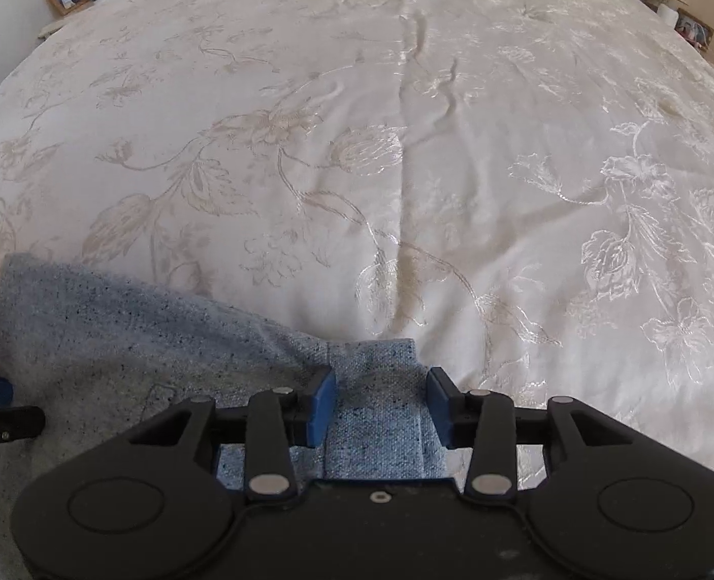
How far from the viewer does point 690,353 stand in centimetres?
18.9

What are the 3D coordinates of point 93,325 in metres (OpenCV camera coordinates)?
(-0.139, 0.019, 0.162)

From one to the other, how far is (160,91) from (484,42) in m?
0.398

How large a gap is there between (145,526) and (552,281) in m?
0.238

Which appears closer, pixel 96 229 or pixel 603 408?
pixel 603 408

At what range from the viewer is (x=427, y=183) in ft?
0.821

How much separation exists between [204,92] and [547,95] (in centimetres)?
35.5

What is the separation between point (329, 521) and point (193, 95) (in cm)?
37.7

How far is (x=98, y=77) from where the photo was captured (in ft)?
1.170

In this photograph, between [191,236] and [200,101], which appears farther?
[200,101]

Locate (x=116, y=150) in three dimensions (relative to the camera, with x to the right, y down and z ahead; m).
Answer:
(-0.214, -0.120, 0.264)

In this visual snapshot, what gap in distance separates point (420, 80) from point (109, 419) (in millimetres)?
368

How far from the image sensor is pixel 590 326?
0.201 m

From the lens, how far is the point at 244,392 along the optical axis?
0.496 ft

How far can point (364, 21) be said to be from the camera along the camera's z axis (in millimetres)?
416

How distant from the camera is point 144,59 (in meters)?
0.372

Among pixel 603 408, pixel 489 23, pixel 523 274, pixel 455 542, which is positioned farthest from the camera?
pixel 489 23

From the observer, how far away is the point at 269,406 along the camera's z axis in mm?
88

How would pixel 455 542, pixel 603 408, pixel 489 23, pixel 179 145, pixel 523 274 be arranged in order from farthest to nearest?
pixel 489 23, pixel 179 145, pixel 523 274, pixel 603 408, pixel 455 542

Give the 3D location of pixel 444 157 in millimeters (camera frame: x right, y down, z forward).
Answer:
(65, -99, 265)

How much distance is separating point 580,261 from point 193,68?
428 mm

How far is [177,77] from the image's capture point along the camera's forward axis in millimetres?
332

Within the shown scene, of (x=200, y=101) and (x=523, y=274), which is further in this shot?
(x=200, y=101)
